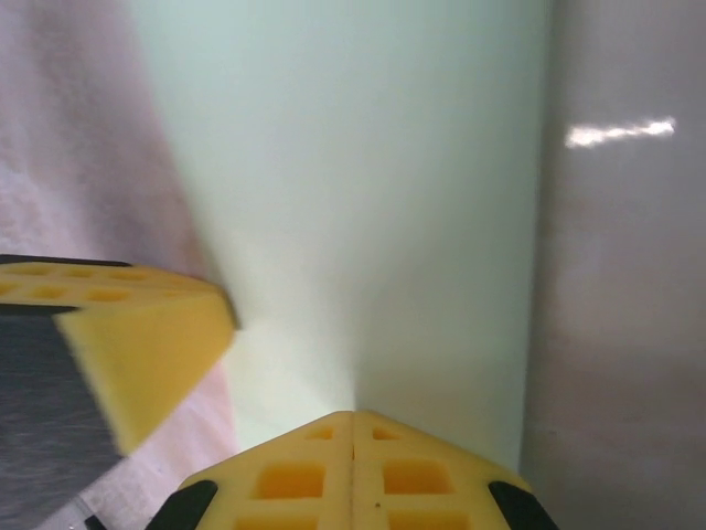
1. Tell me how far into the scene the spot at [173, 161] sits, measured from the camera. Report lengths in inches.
4.4 in
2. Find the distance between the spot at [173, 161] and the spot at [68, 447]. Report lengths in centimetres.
7.0 cm
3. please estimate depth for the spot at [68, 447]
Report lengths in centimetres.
8.1 cm
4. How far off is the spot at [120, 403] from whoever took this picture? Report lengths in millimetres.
84 mm
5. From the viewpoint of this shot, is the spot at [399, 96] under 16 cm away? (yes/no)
Yes
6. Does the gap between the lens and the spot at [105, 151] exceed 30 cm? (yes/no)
No
